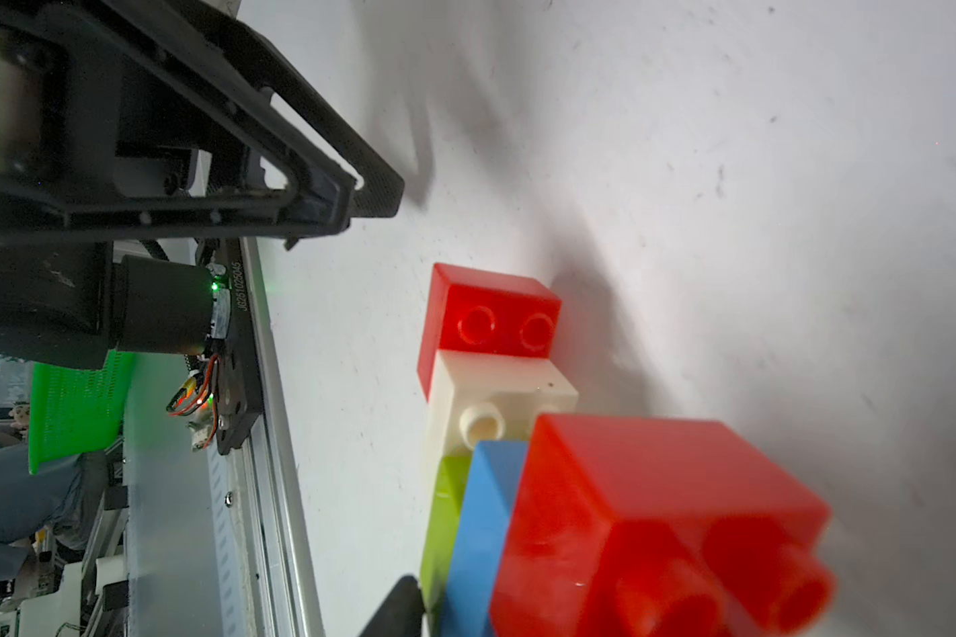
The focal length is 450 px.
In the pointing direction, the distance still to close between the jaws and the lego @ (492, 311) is 1.5 in.
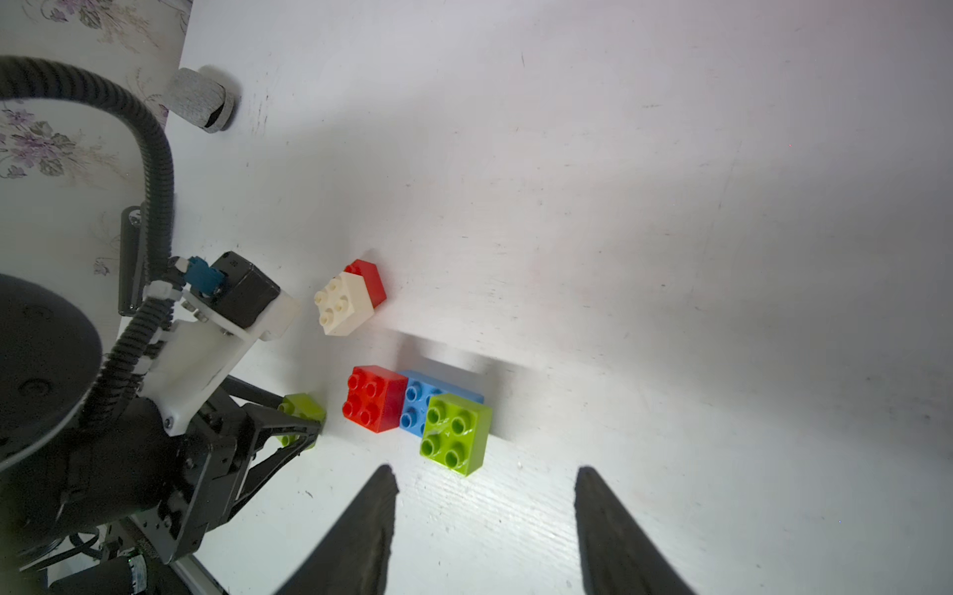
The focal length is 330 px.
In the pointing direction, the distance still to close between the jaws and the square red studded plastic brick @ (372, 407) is 3.6 in.
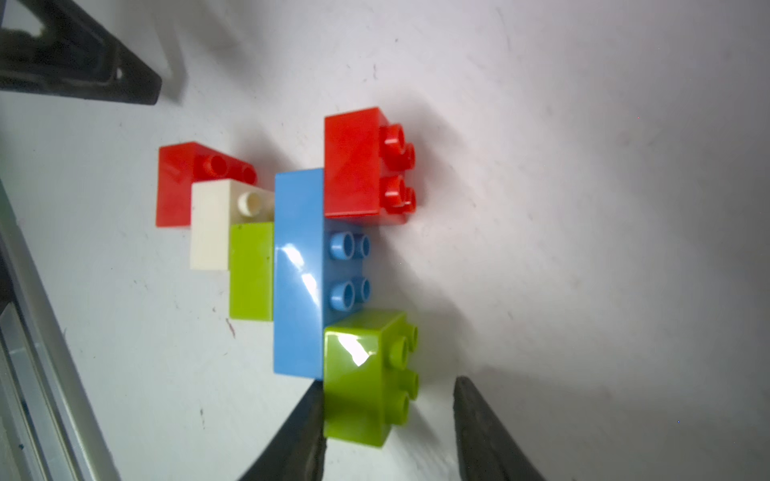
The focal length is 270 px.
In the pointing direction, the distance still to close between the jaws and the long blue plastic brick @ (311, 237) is 0.6 in.
